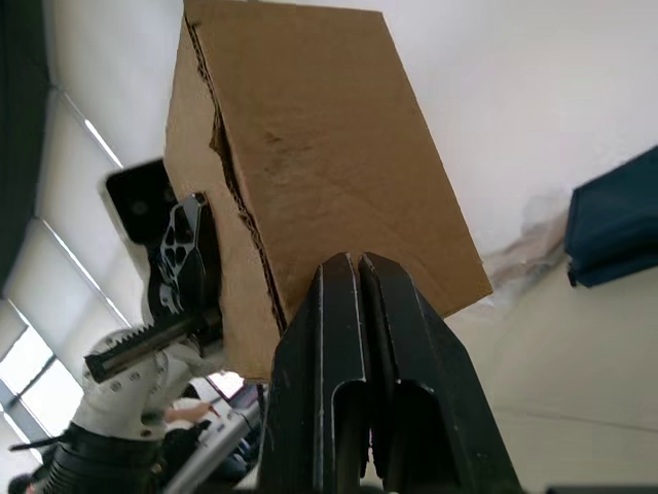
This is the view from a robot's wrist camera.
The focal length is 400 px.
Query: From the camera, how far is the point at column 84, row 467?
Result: Approx. 232 millimetres.
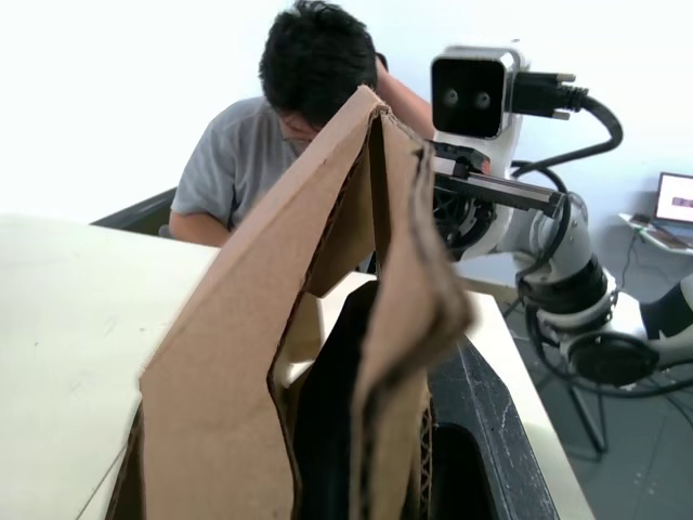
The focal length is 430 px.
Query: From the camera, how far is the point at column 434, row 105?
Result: Approx. 241 millimetres.
